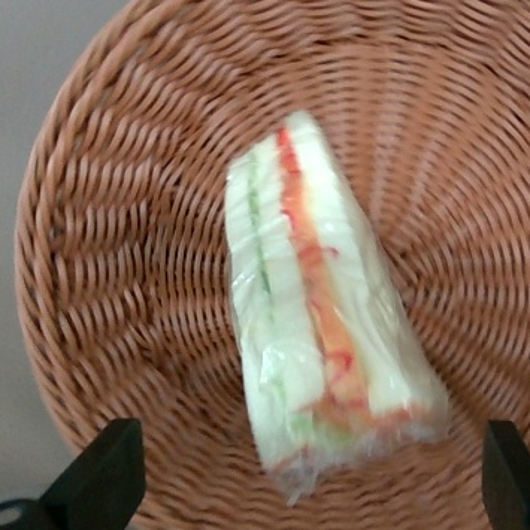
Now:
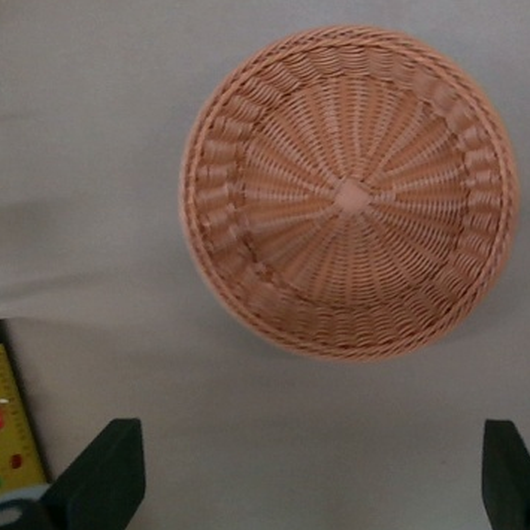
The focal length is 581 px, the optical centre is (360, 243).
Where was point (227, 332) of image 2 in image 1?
[55, 426]
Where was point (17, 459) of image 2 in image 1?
out of view
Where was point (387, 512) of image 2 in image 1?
out of view
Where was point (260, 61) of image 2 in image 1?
out of view
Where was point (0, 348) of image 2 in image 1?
out of view
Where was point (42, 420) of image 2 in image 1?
out of view
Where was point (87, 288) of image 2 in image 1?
out of view
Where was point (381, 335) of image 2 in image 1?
out of view
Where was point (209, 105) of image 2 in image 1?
out of view
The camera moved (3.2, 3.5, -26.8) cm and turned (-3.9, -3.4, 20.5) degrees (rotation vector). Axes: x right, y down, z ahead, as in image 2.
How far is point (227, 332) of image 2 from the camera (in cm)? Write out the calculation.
Match in image 1: (55, 426)
Lens distortion: small
Without the rotation = (55, 426) rotated by (3.9, 3.4, -20.5) degrees = (175, 464)
Shift in y = 464 - 332 = 132 px
Pixels from centre = 464 - 243 = 221 px
Depth = (focal length * move down - pixels from centre * move ahead) / shift = (581 * 3.5 - 221 * (-26.8)) / 132 = (2033.5 - (-5922.8)) / 132 = 7956.3 / 132 = 60.3 cm
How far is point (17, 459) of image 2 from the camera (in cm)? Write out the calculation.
Match in image 1: out of view, so can't triangulate
Depth by eye: about 58.1 cm
